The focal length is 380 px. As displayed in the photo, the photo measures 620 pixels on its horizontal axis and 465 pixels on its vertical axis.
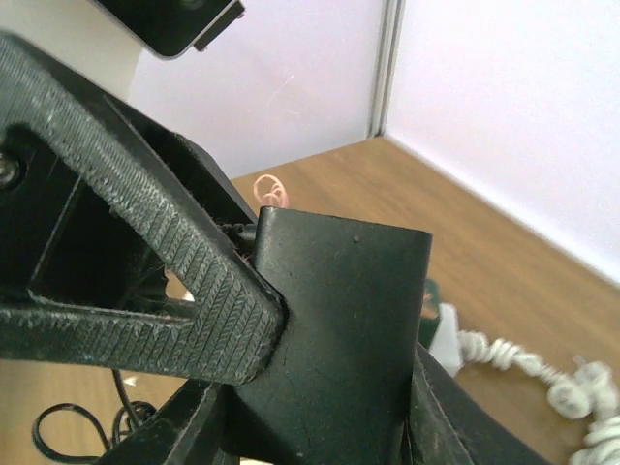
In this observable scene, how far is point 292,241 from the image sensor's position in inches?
2.91

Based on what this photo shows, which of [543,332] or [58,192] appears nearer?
[58,192]

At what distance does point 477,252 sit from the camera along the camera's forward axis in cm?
53.3

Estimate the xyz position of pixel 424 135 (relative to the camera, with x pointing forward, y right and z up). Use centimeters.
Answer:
(72.8, 21.8, 19.0)

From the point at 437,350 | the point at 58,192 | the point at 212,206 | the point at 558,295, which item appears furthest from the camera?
the point at 558,295

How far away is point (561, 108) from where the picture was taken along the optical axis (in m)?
0.50

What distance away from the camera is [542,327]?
1.439ft

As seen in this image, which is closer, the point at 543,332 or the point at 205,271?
the point at 205,271

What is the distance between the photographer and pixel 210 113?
62.1 centimetres

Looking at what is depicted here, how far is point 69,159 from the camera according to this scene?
0.07 metres

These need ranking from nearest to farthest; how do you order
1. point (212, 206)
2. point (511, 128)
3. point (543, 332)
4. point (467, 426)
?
point (467, 426) → point (212, 206) → point (543, 332) → point (511, 128)

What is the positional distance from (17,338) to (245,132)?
2.099 feet

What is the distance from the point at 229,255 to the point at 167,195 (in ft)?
0.05

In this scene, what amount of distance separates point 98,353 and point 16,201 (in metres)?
0.04

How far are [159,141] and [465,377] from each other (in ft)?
1.26

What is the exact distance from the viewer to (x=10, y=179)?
7.5 centimetres

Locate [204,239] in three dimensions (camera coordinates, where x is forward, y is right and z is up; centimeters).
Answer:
(6.9, -1.9, -0.1)

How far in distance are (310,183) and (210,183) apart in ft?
1.78

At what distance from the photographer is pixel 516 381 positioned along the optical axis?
388 mm

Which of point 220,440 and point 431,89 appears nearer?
point 220,440

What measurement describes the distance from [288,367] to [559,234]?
2.017 feet

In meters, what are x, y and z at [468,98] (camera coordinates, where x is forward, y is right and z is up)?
(0.620, 0.258, 0.223)

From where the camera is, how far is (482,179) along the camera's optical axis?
2.127 feet
